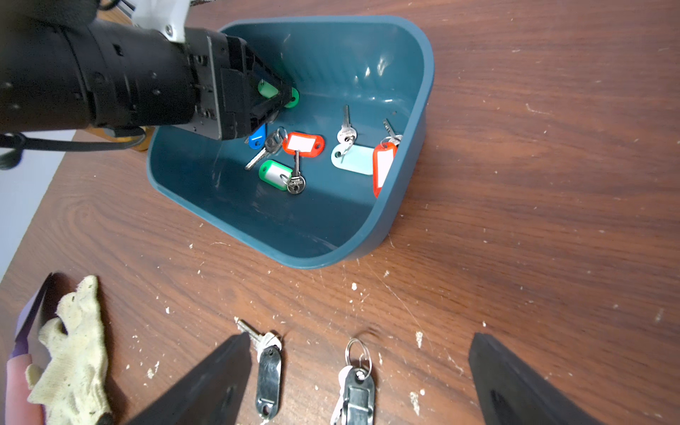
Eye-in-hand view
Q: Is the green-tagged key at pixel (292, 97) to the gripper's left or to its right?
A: Confirmed: left.
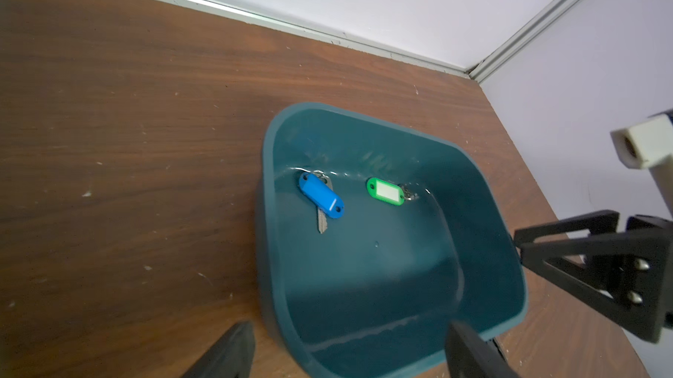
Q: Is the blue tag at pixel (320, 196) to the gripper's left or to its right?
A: Confirmed: left.
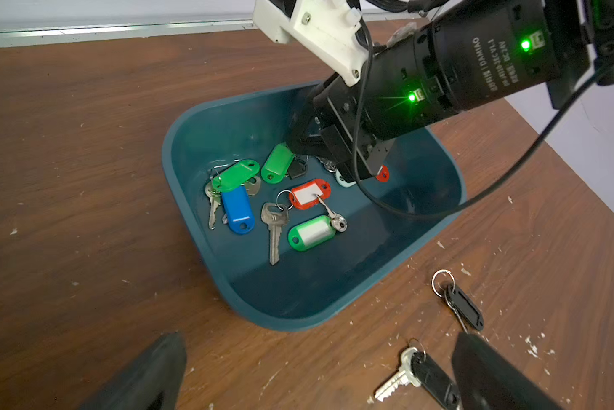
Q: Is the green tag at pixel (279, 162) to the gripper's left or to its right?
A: Confirmed: left.
